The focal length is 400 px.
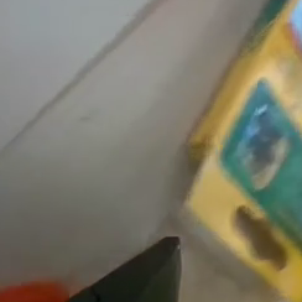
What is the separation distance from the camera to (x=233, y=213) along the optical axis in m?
0.12

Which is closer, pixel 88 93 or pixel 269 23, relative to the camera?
pixel 88 93

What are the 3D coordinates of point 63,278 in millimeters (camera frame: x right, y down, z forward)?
(-21, 31, 100)

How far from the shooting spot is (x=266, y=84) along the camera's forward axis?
0.411 feet

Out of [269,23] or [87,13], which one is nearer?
[87,13]

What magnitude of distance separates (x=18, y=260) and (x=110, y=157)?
1.27 inches

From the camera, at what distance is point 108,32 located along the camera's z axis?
0.11 m

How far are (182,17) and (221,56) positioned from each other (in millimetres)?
18

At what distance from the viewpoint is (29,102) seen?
0.10 metres

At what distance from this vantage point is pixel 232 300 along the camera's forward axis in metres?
0.13

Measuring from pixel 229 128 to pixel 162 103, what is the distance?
0.067 ft

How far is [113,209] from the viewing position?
0.11 m

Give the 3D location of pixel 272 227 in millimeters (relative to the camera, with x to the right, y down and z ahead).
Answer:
(40, 25, 126)

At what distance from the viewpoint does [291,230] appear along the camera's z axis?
0.431 ft

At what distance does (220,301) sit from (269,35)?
88 mm

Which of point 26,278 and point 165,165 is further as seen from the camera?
point 165,165

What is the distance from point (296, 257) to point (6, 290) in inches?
3.59

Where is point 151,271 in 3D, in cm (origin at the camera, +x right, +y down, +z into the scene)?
(0.0, 2.4, 8.0)

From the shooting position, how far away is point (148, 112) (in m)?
0.12

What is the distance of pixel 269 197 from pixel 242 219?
0.047ft

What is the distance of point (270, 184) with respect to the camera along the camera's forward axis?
0.12 metres
